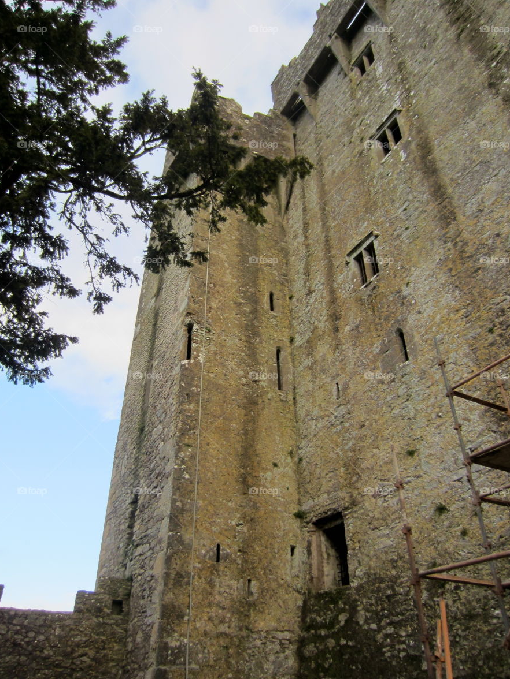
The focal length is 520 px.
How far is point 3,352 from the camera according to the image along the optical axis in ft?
29.8

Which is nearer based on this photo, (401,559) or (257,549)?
(401,559)

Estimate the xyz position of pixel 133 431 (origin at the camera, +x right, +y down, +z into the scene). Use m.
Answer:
(-3.01, 2.29, 12.77)

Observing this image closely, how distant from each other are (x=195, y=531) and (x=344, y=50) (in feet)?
45.2

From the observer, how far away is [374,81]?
13.3 metres

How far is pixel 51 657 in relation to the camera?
8.43 m

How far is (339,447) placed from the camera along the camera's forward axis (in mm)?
10117

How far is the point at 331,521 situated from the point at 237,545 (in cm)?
184

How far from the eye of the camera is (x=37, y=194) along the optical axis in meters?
8.06

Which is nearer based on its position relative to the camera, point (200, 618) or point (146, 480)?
point (200, 618)

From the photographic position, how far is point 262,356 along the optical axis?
1242 cm

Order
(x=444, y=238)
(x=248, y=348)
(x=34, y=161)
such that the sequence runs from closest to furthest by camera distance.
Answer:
(x=34, y=161) < (x=444, y=238) < (x=248, y=348)

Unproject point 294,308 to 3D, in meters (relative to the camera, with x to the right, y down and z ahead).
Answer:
(1.03, -0.83, 13.64)

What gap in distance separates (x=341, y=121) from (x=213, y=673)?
13360mm

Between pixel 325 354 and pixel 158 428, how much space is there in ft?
13.3

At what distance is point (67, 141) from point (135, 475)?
7103mm

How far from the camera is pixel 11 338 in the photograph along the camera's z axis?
925cm

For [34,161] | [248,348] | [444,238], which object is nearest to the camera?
[34,161]

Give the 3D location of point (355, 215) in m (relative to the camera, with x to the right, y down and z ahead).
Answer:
(2.38, -2.94, 12.22)

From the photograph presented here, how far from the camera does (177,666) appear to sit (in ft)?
26.1

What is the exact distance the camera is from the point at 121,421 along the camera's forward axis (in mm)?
14227

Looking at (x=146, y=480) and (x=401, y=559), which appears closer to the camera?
(x=401, y=559)

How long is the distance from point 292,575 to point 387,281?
19.7 ft
